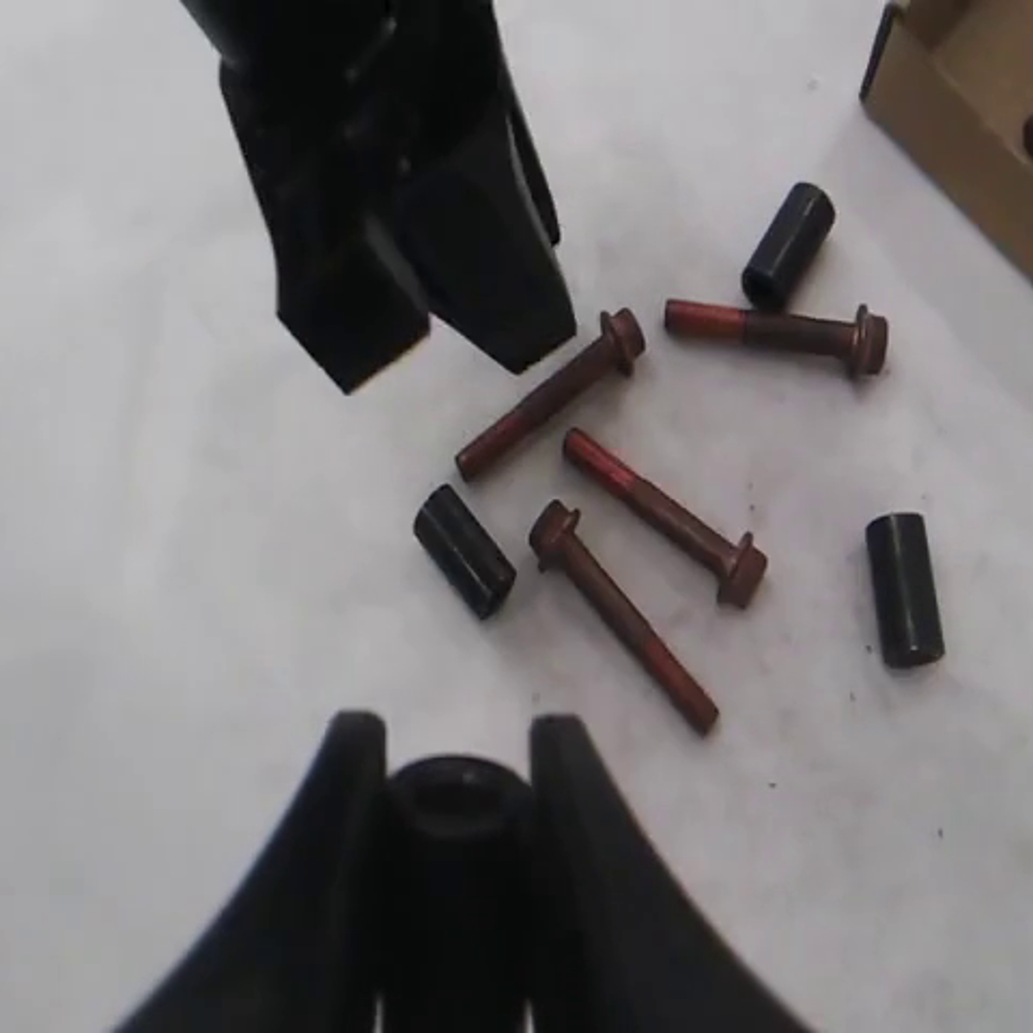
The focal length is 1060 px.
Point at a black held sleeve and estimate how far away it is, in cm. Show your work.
Position in the image: (461, 846)
Endpoints: (384, 893), (530, 896)
Size in the image = sqrt((530 - 384)^2 + (896 - 893)^2) = 146 px
Physical size: about 1.4 cm
Depth = focal length * physical size / size in the image = 1060 * 1.4 / 146 = 10.2 cm
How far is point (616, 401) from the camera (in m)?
0.319
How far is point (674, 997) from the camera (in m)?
0.076
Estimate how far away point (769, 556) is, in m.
0.299
